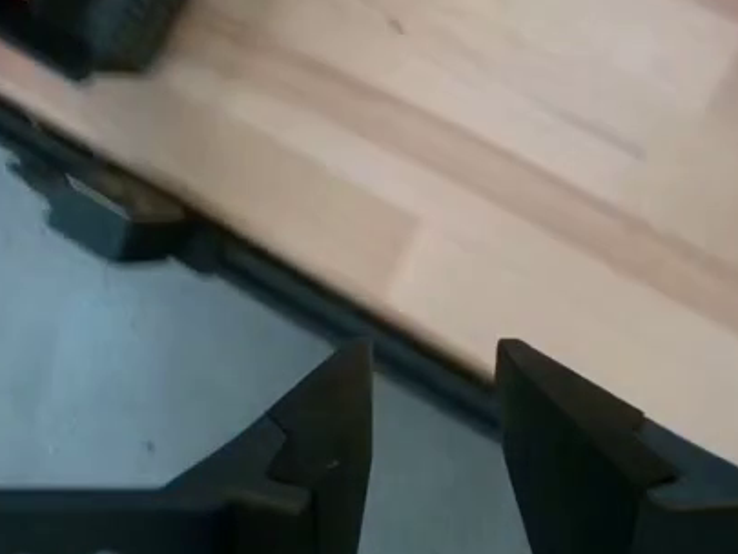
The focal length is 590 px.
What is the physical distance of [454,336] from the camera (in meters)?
0.288

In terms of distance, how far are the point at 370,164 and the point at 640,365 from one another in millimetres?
158

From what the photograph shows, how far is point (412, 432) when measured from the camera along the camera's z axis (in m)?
1.117

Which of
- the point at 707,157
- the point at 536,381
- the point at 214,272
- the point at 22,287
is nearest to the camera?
the point at 536,381

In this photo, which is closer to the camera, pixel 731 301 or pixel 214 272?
pixel 731 301

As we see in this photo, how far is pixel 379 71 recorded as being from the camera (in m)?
0.286

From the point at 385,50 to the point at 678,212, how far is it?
15.6cm

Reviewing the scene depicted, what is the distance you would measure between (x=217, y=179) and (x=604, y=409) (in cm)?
27.0

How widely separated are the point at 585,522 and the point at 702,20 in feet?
0.848

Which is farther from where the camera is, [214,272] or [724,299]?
[214,272]

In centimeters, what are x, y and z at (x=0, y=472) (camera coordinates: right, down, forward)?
(-84.2, 44.8, 137.1)

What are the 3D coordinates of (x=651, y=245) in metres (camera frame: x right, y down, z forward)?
(0.128, -0.014, 0.262)

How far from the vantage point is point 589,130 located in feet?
0.869

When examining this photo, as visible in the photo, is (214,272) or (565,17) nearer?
(565,17)

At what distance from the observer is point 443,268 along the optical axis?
28.6cm

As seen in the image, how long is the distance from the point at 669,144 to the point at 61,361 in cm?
134.7

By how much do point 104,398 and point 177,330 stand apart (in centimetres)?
23.6

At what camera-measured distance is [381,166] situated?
28.9cm

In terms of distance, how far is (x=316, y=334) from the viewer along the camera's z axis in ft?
0.996

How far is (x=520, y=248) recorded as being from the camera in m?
0.277

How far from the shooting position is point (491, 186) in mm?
278

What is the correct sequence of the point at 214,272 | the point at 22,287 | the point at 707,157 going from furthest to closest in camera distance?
the point at 22,287 → the point at 214,272 → the point at 707,157

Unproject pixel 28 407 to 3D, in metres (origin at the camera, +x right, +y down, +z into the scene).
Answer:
(-0.763, 0.291, 1.339)
